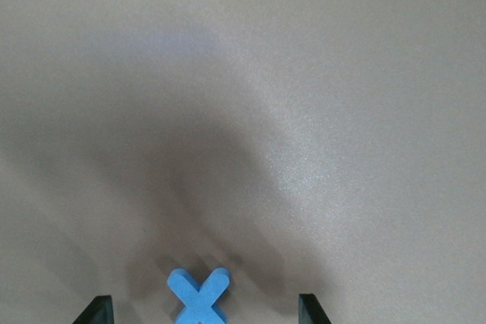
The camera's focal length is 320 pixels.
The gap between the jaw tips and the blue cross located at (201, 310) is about 16mm.
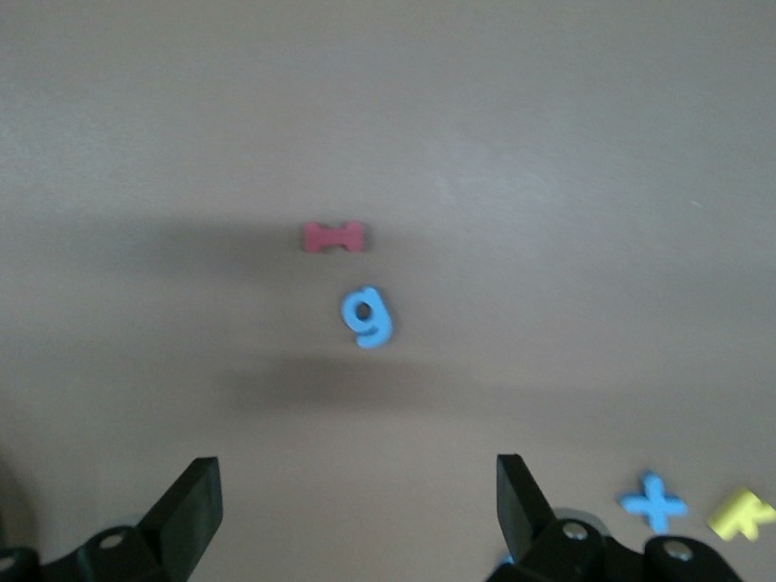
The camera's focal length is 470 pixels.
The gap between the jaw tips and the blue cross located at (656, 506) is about 232mm.
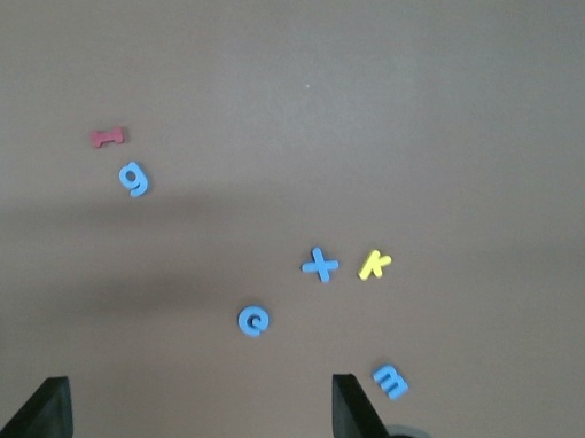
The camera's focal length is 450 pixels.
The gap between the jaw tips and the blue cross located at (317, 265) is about 321mm.
